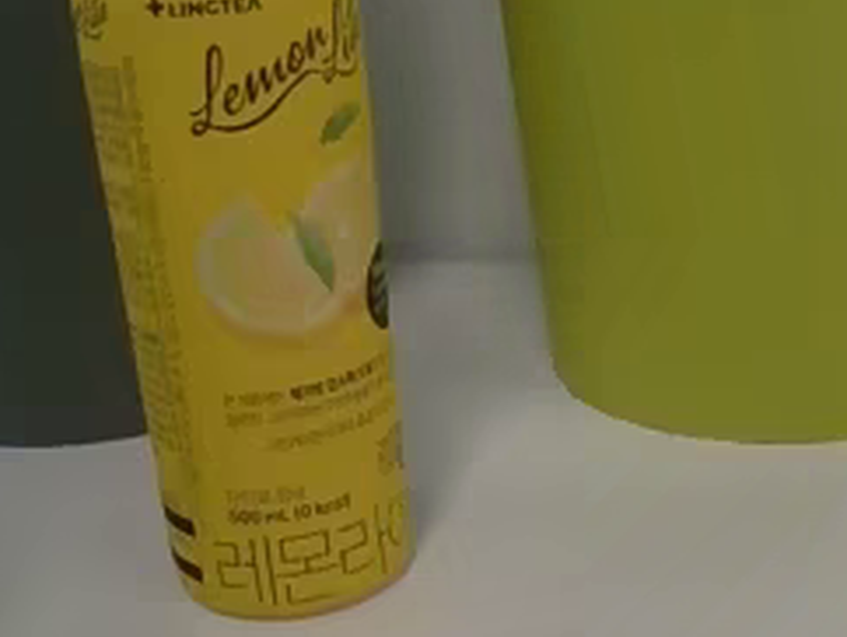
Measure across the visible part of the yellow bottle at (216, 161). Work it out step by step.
Physical size: about 6.0 cm
Edge pixels: (106, 181), (368, 134)
Apparent size = sqrt((368 - 106)^2 + (181 - 134)^2) = 266 px
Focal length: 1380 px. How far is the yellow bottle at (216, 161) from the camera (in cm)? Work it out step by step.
Depth = focal length * physical size / apparent size = 1380 * 6.0 / 266 = 31.1 cm
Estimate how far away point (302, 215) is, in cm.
30.7
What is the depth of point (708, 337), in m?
0.42
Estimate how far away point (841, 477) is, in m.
0.41
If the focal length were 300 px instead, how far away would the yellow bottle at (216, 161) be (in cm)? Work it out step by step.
Depth = focal length * physical size / apparent size = 300 * 6.0 / 266 = 6.8 cm
